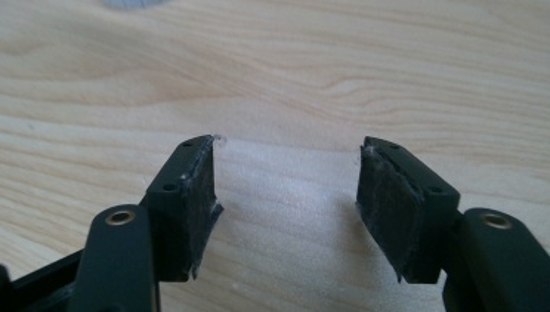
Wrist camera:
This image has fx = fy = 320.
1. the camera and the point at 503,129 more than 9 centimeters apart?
Yes.
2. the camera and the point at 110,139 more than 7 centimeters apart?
Yes.
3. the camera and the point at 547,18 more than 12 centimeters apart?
Yes.
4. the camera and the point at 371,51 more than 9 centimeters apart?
Yes.
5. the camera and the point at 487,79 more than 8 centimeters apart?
Yes.
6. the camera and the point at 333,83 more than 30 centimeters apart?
No.
